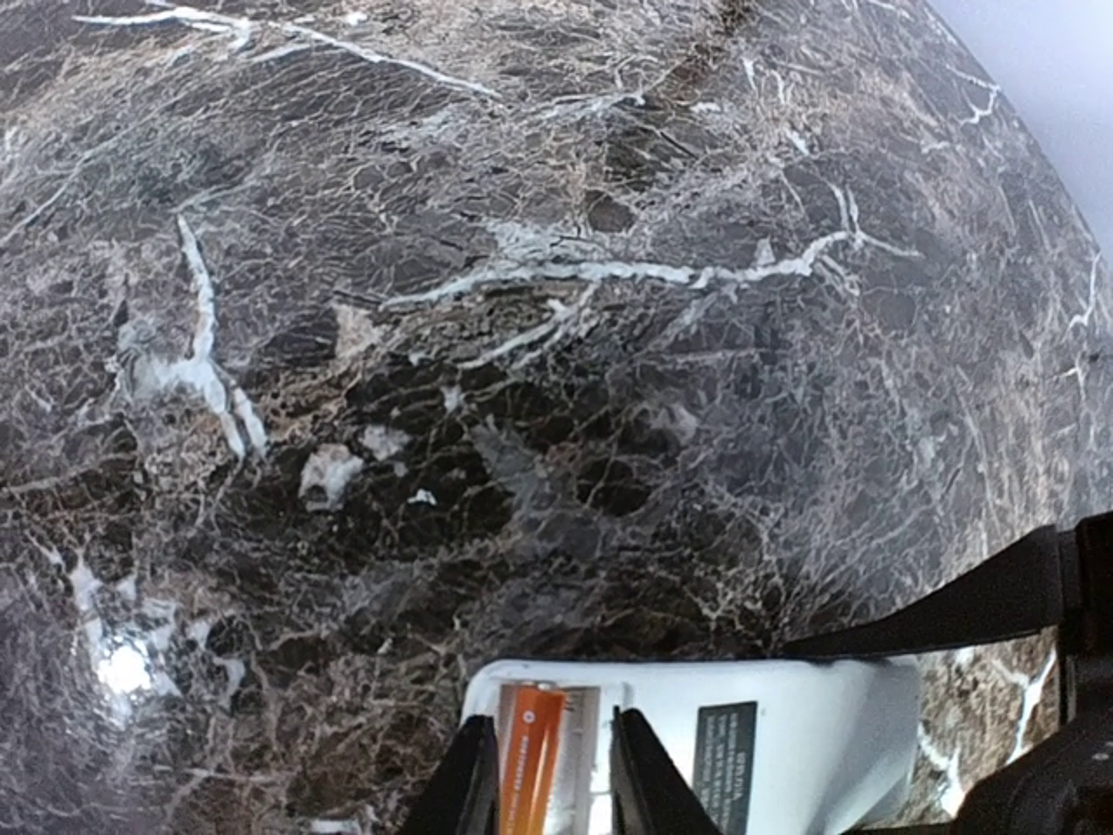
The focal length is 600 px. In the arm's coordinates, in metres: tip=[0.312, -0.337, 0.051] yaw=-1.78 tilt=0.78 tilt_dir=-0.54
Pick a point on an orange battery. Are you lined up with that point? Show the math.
Orange battery: at (539, 708)
Going straight down, the gripper lands at: (523, 715)
Offset right in the picture ≈ 0.003 m
Offset up in the picture ≈ 0.001 m
Picture right, in the arm's axes = (cos(yaw), sin(yaw)) = (cos(-1.78), sin(-1.78)) = (-0.208, -0.978)
Picture up, in the arm's axes = (-sin(yaw), cos(yaw)) = (0.978, -0.208)
Move = offset right × picture right + offset up × picture up = 0.003 × (-0.208, -0.978) + 0.001 × (0.978, -0.208) = (0.000, -0.003) m
Goal = tip + move = (0.312, -0.337) + (0.000, -0.003) = (0.312, -0.340) m
Length of the move = √(0.000² + (-0.003)²) = 0.003 m
Lined up (within 0.02 m)? 0.003 < 0.02, so yes
